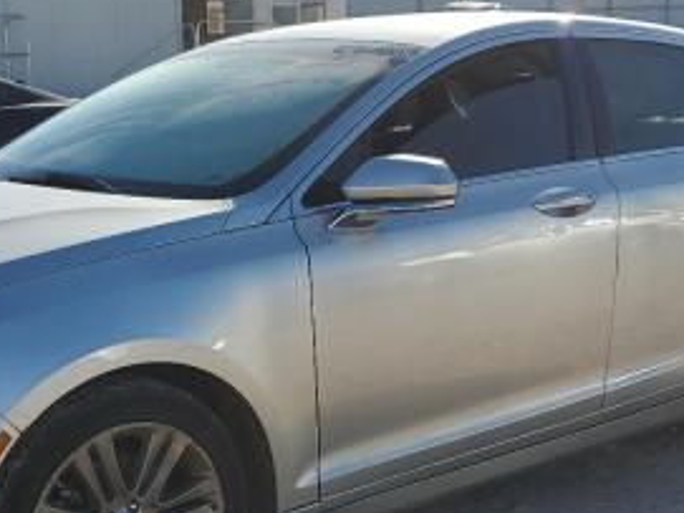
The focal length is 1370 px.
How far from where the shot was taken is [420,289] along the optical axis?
3.83 m

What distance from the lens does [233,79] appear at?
4.38 m

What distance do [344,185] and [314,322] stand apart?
0.38 meters

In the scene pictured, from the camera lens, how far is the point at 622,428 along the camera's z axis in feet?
15.0

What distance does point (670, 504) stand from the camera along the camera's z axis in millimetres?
4627

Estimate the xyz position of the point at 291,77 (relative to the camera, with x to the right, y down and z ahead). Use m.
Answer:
(-0.16, -0.54, 4.22)

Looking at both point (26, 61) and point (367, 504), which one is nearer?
point (367, 504)

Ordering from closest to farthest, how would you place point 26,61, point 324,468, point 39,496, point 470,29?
point 39,496
point 324,468
point 470,29
point 26,61

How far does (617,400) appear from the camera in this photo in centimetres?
448

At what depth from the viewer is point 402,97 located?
3991 millimetres

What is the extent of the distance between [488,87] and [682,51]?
1064mm

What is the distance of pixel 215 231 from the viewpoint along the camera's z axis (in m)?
3.50

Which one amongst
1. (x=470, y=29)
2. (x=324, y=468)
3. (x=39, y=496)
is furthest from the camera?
(x=470, y=29)

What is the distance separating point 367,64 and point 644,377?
1398mm

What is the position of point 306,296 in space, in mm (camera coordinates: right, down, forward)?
(-93, 105, 3571)

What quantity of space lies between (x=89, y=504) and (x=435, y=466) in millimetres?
1124

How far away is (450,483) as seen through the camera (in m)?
4.03

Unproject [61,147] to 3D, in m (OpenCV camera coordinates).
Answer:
(-0.90, -0.35, 4.37)

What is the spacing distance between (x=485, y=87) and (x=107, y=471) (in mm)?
1768

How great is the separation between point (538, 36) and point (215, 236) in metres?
1.52

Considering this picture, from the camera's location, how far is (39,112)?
10411 mm

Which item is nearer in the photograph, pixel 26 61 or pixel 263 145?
pixel 263 145

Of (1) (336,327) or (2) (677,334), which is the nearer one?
(1) (336,327)
